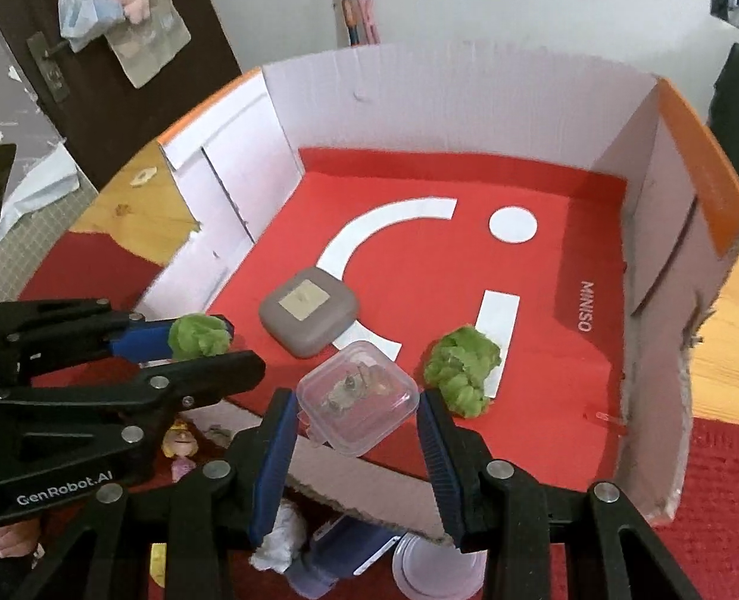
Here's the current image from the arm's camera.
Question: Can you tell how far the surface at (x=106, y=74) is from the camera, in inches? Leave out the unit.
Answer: 30.8

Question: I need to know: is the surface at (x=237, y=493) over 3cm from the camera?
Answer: yes

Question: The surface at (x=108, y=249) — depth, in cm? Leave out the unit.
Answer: 33.8

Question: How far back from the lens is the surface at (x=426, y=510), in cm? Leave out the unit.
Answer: 11.0

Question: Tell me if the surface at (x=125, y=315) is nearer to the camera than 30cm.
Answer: yes

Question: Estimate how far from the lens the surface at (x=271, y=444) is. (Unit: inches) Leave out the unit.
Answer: 3.4

